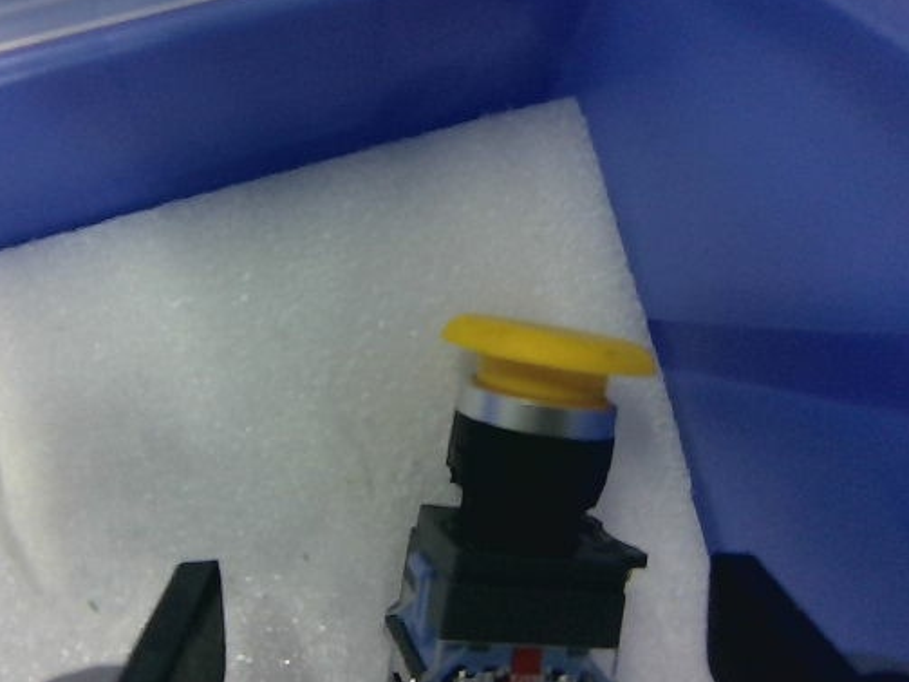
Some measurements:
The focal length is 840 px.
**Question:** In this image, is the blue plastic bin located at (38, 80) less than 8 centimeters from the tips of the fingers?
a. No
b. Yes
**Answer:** a

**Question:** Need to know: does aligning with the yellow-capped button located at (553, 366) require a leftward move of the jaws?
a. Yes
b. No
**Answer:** b

